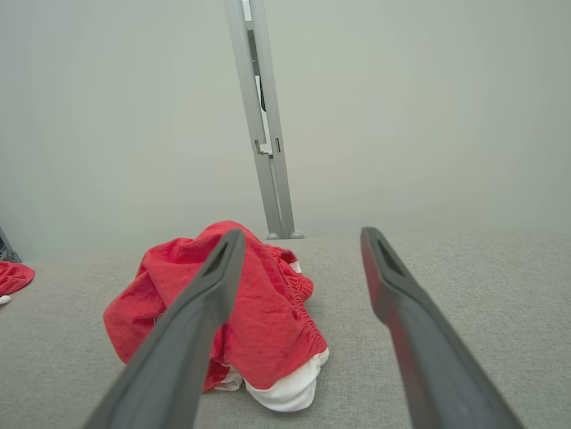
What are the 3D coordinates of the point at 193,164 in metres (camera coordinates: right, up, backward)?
(-0.243, 0.134, -0.789)

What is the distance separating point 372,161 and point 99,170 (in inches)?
29.62

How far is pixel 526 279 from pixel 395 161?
0.418 m

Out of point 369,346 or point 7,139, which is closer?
point 369,346

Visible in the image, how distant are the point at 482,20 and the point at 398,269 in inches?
28.11

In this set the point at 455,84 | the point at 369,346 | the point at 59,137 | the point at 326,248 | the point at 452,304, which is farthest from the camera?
the point at 59,137

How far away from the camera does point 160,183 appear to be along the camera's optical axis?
2.716 ft

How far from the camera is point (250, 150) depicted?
2.453 feet

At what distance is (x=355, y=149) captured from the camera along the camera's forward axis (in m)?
0.698

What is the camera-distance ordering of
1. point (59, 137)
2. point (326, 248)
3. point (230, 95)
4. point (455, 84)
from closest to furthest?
1. point (326, 248)
2. point (455, 84)
3. point (230, 95)
4. point (59, 137)

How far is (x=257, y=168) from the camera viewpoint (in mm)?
763

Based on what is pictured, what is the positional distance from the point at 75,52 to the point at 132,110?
192mm

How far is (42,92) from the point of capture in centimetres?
78.2

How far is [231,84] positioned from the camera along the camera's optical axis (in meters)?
0.695

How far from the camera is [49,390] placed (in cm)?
27.6

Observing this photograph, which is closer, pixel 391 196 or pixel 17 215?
pixel 391 196

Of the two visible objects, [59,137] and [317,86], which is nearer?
[317,86]

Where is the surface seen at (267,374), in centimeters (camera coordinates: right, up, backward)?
(-1.2, -11.6, -21.3)

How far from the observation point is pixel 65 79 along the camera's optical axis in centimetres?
75.8

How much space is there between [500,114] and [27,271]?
98.5cm

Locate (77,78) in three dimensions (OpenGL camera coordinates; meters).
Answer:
(-0.536, 0.350, -0.753)

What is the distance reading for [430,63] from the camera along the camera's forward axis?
0.603 metres

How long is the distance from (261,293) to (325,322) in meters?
0.111
